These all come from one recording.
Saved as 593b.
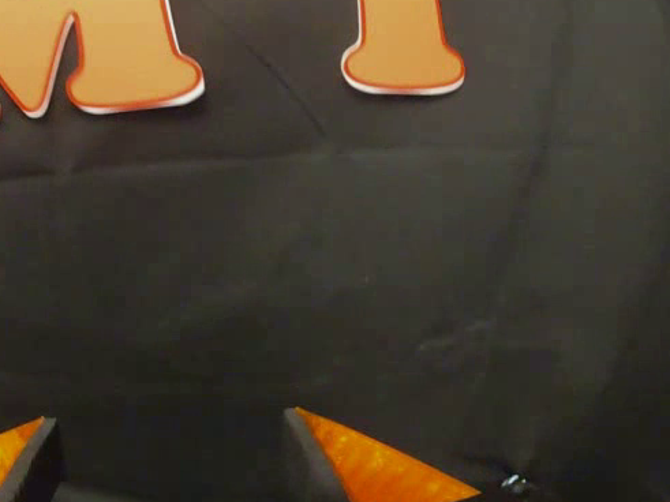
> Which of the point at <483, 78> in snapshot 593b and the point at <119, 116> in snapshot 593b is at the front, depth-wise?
The point at <119, 116> in snapshot 593b
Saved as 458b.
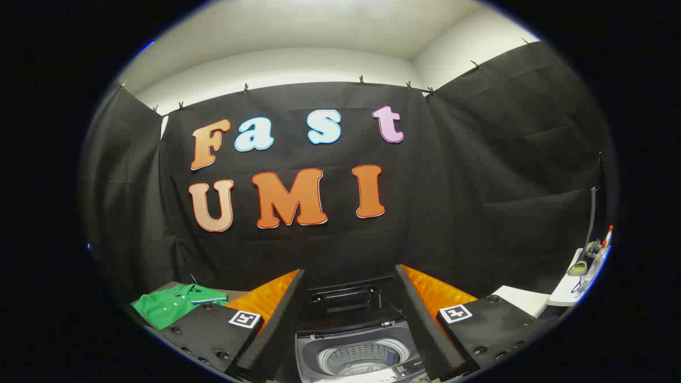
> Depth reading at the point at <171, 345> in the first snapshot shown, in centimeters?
60.4cm
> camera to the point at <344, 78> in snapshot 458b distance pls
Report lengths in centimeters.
131.0cm
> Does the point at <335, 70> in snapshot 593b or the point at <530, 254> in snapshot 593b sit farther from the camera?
The point at <530, 254> in snapshot 593b
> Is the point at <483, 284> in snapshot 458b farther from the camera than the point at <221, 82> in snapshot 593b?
Yes
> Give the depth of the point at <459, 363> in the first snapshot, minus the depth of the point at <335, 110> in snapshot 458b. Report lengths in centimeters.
-33.8cm
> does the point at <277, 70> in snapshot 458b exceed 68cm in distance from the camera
Yes
